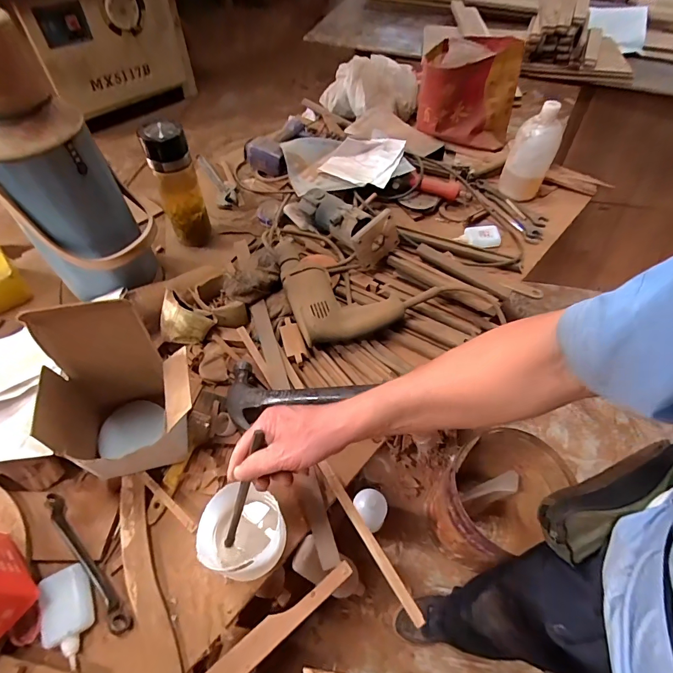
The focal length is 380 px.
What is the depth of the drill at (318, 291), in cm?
69.0
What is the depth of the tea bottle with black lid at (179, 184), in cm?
74.3
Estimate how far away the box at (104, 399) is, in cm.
47.1
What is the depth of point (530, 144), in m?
0.841
